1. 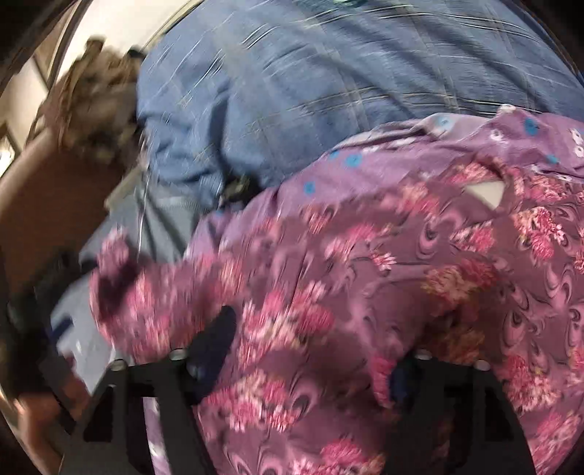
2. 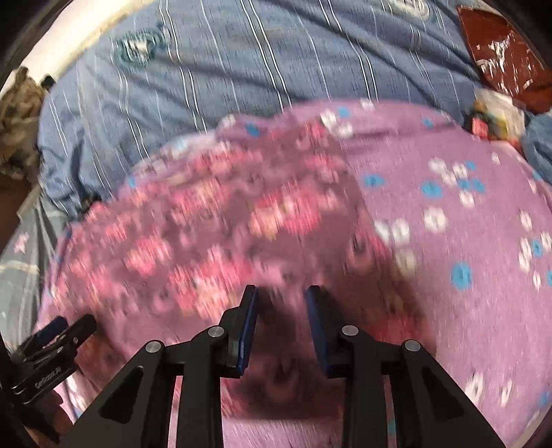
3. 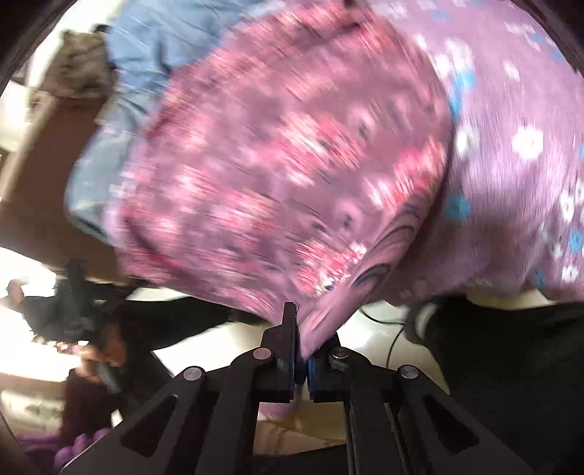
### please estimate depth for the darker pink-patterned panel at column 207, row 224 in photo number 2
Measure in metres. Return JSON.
{"estimate_m": 0.183}

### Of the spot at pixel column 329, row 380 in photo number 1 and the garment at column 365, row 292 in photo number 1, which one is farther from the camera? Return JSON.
{"estimate": "garment at column 365, row 292 in photo number 1"}

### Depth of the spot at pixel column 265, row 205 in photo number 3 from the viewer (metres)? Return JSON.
{"estimate_m": 0.186}

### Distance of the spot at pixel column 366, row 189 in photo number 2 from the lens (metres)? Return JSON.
{"estimate_m": 0.197}

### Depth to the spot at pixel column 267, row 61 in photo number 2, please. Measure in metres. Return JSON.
{"estimate_m": 0.262}

